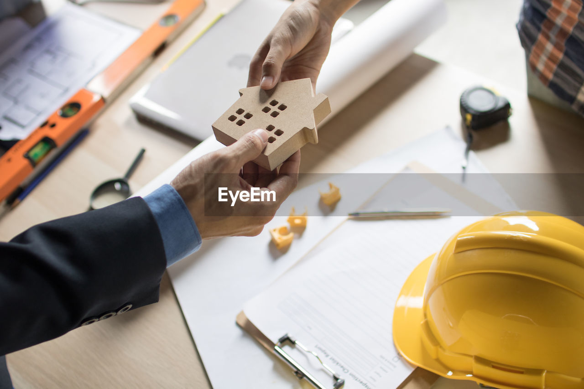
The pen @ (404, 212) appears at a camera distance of 91.0 centimeters.
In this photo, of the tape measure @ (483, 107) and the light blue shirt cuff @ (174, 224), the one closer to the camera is the light blue shirt cuff.
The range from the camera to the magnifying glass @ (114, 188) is 99.6 centimeters.
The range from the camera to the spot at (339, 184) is 96.2 centimeters.
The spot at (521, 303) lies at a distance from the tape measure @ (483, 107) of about 34.8 centimeters.
